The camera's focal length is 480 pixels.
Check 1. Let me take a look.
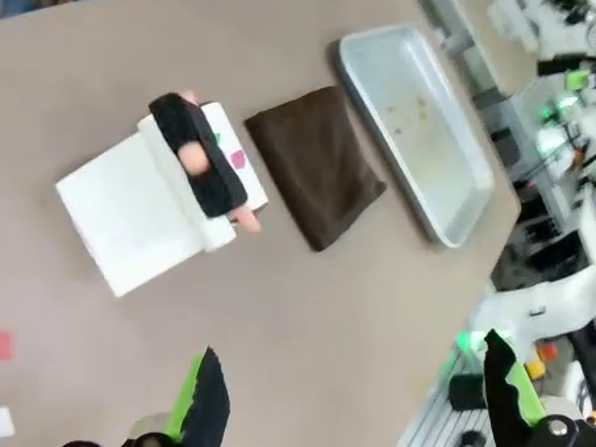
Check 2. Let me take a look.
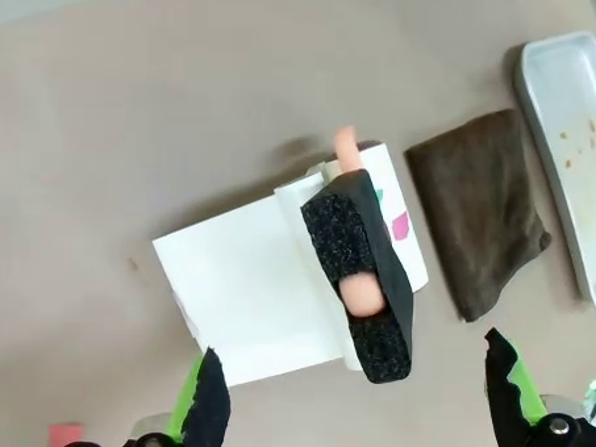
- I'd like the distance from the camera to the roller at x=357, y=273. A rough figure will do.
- Approx. 18 cm
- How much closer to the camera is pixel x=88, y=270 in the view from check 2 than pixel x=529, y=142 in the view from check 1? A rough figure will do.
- 159 cm
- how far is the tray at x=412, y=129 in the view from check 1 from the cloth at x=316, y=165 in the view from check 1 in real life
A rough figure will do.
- Approx. 28 cm
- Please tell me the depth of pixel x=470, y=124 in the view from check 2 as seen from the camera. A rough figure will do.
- Approx. 43 cm
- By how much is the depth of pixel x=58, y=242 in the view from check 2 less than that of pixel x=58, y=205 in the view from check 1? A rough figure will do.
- 10 cm
